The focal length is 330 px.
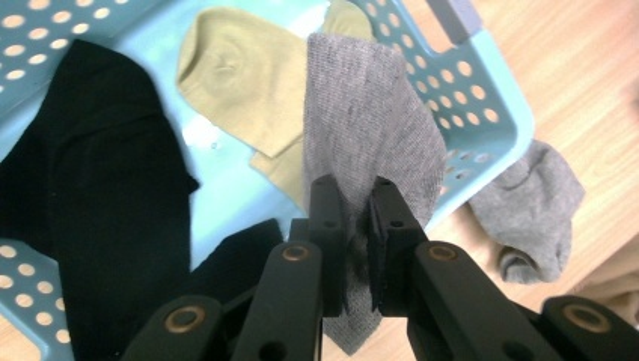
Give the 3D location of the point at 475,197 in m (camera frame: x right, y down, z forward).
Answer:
(0.120, 0.013, 0.251)

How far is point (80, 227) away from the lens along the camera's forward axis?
0.21m

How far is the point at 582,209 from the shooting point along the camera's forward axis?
0.913 feet

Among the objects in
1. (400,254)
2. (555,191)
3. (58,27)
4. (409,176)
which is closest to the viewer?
(400,254)

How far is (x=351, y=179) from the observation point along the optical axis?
0.321 ft

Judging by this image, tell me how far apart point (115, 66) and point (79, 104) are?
0.03 metres

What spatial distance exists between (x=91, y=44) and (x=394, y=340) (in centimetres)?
29.9

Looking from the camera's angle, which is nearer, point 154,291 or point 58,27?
point 58,27

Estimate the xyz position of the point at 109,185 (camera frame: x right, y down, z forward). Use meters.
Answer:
(-0.135, 0.003, 0.209)

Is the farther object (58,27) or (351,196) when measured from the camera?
(58,27)

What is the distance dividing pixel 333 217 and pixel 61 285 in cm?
22.8

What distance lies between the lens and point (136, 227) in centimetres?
21.9

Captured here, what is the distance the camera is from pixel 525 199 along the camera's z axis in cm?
24.4

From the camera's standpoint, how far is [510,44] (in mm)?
250

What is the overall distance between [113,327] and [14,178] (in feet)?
0.38

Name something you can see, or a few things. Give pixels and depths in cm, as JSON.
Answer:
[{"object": "blue basket", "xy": [483, 97], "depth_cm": 17.9}, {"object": "black sock", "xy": [106, 187], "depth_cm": 20.9}, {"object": "grey sock", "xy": [369, 128], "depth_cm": 9.8}, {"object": "beige sock", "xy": [241, 83], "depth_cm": 20.9}]

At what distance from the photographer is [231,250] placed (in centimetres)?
23.0

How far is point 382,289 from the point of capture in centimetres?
8.2
